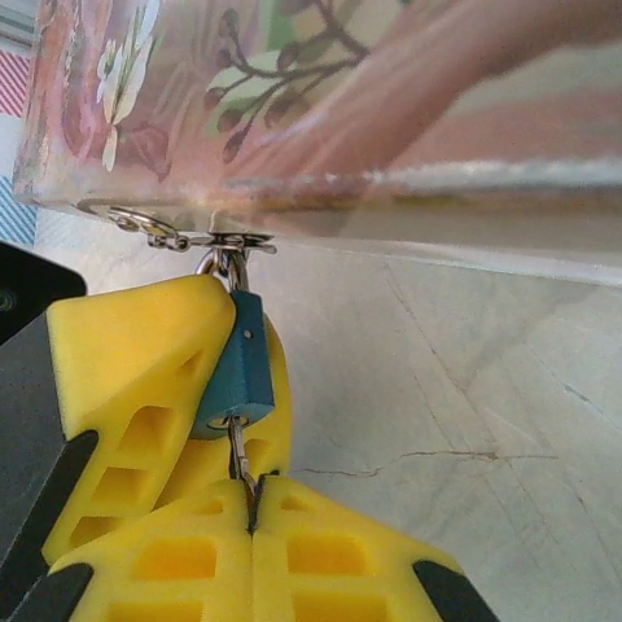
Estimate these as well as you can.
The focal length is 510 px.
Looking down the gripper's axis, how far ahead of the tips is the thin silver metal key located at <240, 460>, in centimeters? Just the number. 0.8
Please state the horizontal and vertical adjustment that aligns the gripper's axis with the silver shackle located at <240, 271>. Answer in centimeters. left 0.2, up 3.2
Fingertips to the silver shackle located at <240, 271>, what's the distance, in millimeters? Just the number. 47
